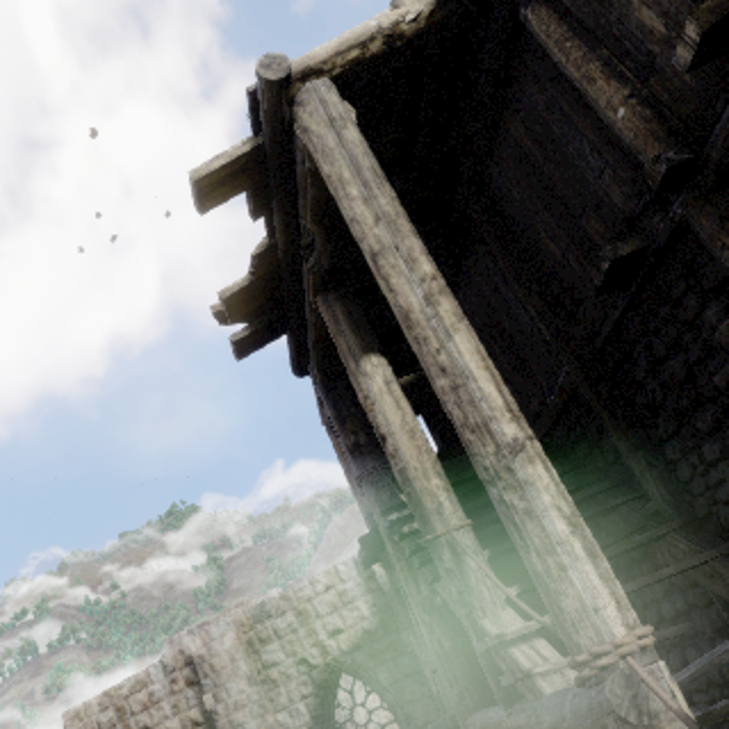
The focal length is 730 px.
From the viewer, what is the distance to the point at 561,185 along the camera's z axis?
7481 millimetres

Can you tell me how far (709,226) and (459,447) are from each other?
22.7 feet

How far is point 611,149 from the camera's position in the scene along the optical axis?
667cm

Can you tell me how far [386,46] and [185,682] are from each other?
14.7m

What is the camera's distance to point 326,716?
15.1 metres

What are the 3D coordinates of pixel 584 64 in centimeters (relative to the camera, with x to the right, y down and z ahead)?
(163, -227, 649)

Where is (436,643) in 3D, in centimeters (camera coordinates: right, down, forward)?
(82, 335, 856)

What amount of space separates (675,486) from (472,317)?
401 centimetres

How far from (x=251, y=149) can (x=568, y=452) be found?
5064mm

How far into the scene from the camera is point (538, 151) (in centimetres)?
766

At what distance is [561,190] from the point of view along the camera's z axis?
24.6ft

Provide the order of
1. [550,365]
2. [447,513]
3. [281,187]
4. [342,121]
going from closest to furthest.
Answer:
[342,121]
[447,513]
[281,187]
[550,365]

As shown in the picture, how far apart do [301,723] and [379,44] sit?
13379 millimetres

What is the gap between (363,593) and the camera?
15.5 m

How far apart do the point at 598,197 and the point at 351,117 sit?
2.25 meters

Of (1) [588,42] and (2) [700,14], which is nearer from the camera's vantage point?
(2) [700,14]

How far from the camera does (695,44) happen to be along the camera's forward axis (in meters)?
4.59

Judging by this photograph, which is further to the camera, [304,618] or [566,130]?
[304,618]

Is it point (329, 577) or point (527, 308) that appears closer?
point (527, 308)

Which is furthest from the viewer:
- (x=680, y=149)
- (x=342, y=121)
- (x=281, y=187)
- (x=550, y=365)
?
(x=550, y=365)

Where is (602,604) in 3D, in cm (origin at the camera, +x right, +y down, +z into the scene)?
(133, 140, 431)

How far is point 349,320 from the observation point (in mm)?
8116

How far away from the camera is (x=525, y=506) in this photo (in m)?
4.64
